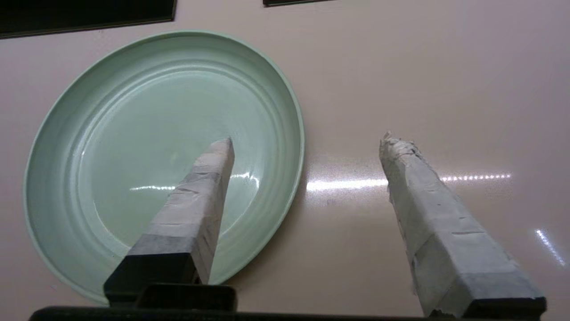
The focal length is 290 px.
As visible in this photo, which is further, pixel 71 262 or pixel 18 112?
pixel 18 112

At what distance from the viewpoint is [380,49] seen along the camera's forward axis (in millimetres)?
235

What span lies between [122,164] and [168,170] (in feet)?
0.128

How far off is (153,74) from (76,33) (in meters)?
0.109

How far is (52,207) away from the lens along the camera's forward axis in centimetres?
20.2

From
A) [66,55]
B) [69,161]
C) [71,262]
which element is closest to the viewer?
[71,262]

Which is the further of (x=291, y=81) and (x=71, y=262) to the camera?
(x=291, y=81)

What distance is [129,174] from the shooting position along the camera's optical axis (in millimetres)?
222

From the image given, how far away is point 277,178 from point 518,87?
0.627ft

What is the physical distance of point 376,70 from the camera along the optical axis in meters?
0.229

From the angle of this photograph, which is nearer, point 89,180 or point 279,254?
point 279,254

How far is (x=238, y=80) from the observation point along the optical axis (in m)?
0.236

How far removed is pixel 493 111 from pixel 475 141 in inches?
1.11

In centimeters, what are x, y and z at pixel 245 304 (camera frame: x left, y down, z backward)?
(2.6, 9.1, -18.3)

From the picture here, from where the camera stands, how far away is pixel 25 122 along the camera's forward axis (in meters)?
0.249

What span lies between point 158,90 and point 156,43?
3.7 cm

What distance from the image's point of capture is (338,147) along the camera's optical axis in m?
0.211

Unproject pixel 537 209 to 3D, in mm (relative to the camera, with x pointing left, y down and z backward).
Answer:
(-163, 32, -184)

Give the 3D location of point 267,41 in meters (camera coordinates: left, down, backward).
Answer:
(0.016, -0.103, -0.249)

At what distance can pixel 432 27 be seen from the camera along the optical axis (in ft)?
0.775

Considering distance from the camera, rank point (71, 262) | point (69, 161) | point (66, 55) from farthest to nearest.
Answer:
1. point (66, 55)
2. point (69, 161)
3. point (71, 262)

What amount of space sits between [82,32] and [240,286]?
0.280 m

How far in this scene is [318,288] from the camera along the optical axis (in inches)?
7.17
